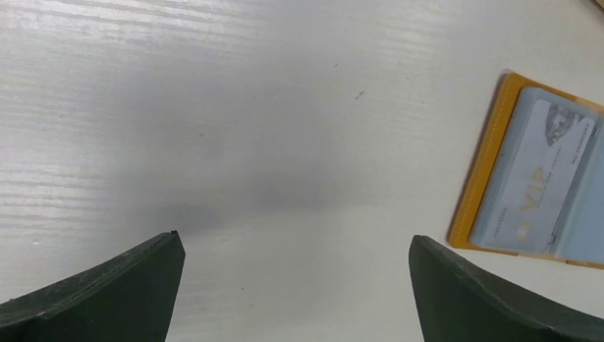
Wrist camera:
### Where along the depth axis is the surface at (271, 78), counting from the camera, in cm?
20.1 centimeters, roughly.

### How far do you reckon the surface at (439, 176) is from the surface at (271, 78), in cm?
approx 11.1 centimeters

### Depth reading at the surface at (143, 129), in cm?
Somewhere near 18.9 centimeters.

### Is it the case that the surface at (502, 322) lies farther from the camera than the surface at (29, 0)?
No.

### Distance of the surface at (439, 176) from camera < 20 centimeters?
No.

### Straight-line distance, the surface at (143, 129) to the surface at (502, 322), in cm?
About 16.2 centimeters.

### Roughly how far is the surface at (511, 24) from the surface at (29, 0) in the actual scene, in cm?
roughly 22.8 centimeters

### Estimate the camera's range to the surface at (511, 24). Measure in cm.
I'd say 23.3 centimeters.

